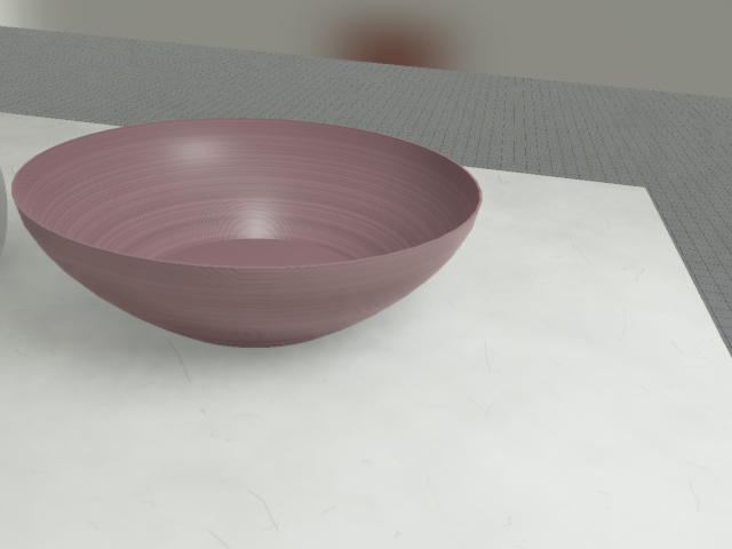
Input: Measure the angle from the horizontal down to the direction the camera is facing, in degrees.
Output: 25
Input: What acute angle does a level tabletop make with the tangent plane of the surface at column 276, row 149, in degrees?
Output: 62
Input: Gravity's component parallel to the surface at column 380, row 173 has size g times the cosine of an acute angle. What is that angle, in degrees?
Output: 32
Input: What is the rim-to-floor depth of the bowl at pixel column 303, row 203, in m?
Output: 0.070
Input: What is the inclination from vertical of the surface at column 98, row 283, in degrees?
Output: 30
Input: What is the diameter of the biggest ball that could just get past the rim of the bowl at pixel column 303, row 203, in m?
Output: 0.251
